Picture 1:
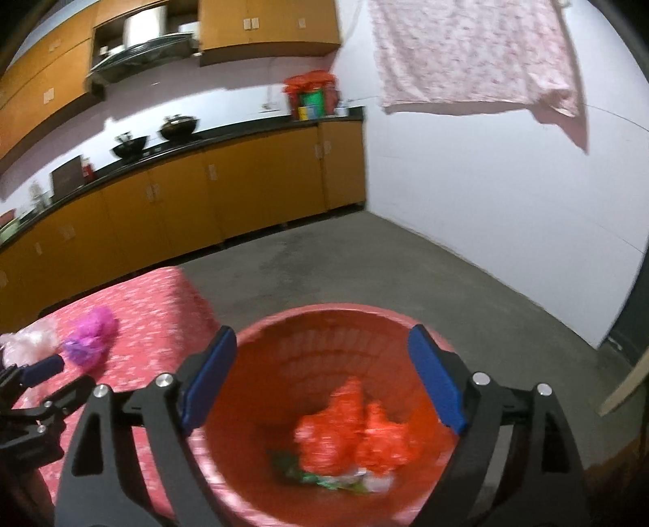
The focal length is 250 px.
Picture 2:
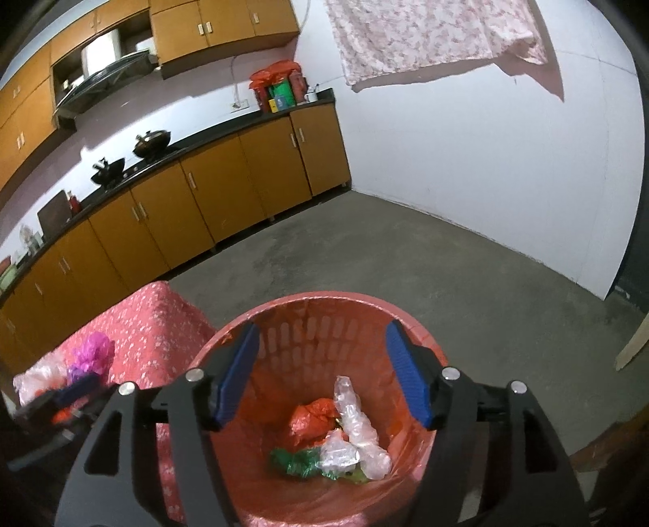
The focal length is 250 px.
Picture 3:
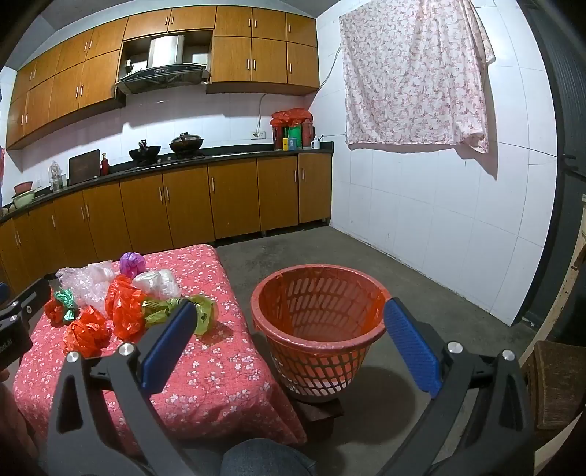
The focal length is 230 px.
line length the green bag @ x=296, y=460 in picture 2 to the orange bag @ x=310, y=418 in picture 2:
7.4 cm
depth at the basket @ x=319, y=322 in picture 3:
56.9 cm
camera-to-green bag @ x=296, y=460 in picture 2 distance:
28.1 cm
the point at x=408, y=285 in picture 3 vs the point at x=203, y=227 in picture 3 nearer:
the point at x=408, y=285 in picture 3
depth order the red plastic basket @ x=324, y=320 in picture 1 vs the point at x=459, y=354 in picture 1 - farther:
the point at x=459, y=354 in picture 1
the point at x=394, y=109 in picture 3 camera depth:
119.7 cm
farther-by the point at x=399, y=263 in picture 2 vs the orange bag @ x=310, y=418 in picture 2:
77.2 cm
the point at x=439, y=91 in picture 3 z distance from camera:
86.3 cm
